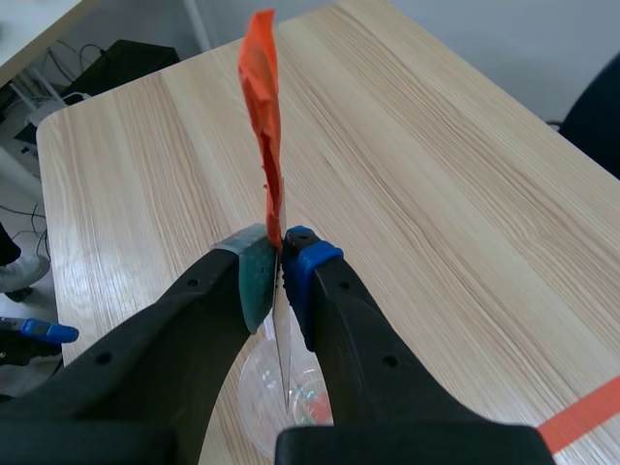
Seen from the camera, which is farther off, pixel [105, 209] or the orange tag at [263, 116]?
pixel [105, 209]
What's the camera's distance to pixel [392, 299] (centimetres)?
37.2
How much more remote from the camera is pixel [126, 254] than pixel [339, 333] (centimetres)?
35.1
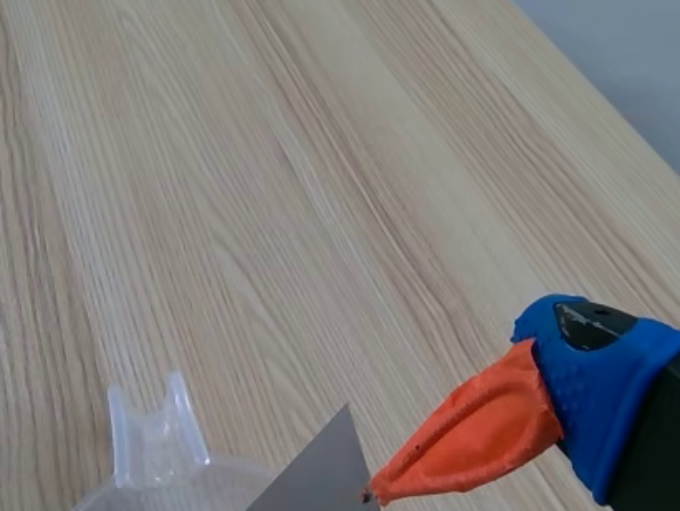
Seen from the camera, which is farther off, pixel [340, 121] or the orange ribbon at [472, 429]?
pixel [340, 121]
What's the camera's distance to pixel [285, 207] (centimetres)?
39.2
